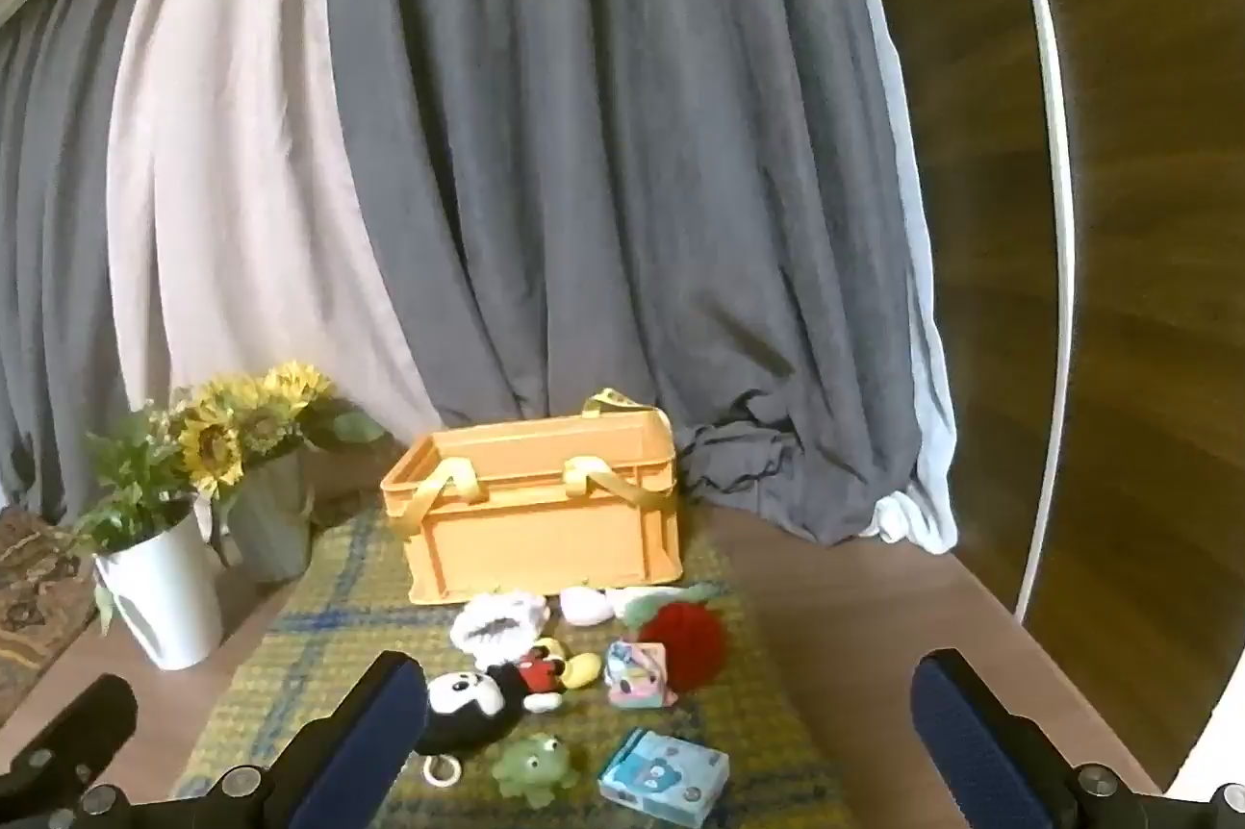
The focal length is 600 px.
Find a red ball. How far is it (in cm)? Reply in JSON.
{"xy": [693, 636], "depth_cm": 45.5}
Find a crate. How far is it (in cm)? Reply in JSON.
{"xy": [548, 506], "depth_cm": 56.6}
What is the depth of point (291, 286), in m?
0.661
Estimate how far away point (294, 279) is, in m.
0.658
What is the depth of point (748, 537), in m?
0.721
